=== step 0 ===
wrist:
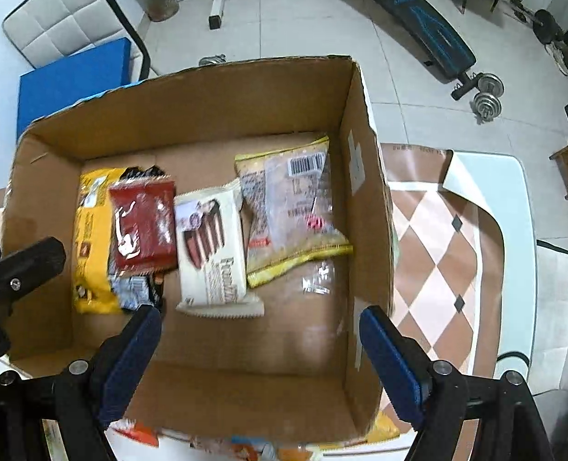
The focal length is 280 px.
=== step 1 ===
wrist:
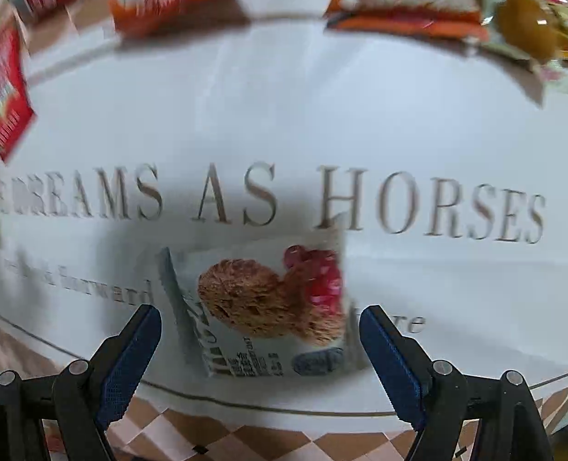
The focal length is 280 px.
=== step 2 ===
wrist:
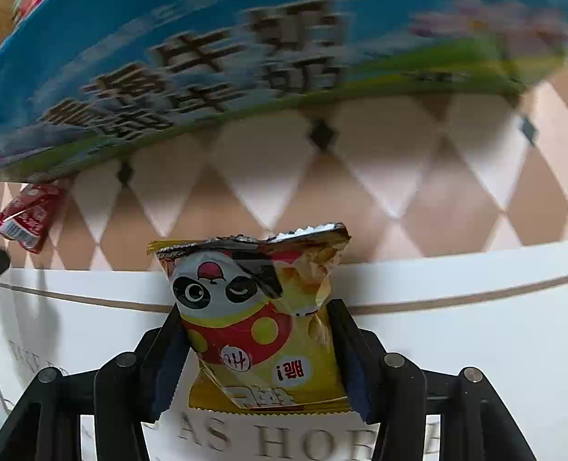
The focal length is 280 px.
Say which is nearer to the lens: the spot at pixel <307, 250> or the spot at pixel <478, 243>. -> the spot at pixel <307, 250>
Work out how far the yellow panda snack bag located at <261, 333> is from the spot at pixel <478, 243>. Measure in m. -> 0.116m
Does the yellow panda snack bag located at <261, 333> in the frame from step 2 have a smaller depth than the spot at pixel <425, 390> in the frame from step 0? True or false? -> false
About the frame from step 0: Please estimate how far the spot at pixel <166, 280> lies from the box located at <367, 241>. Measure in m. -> 0.207m
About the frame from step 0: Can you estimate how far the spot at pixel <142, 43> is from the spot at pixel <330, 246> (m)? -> 0.980m
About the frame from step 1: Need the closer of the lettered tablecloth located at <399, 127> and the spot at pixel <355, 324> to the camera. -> the lettered tablecloth located at <399, 127>
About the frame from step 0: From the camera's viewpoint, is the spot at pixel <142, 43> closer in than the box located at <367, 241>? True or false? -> false
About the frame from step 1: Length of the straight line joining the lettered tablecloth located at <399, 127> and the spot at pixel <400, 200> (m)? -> 0.033m
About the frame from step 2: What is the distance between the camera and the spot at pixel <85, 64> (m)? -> 0.058m
